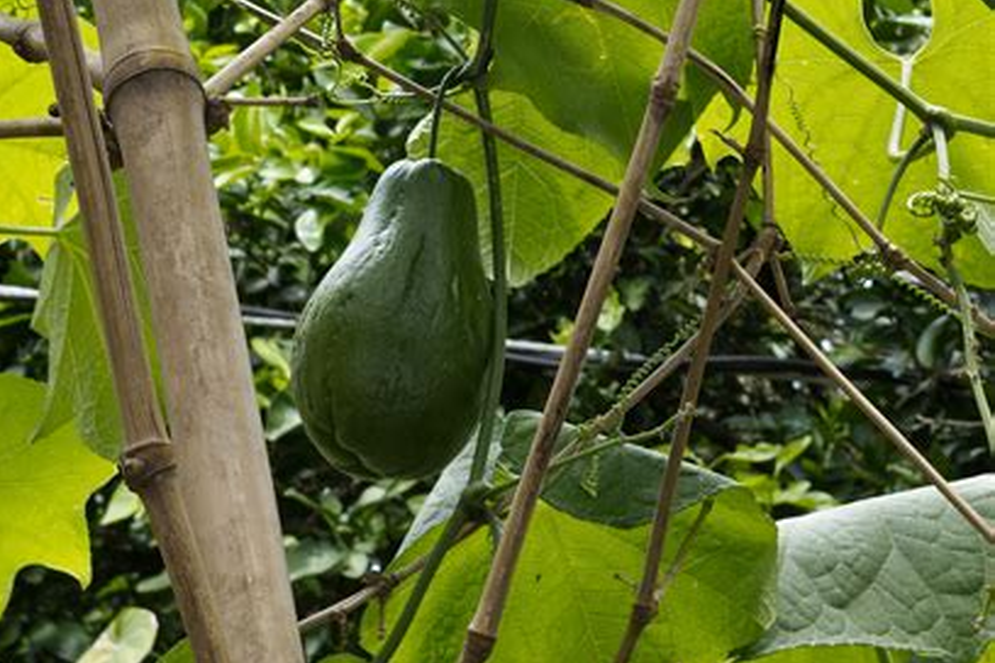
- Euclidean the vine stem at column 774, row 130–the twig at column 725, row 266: 17 centimetres
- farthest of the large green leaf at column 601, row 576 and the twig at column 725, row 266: the large green leaf
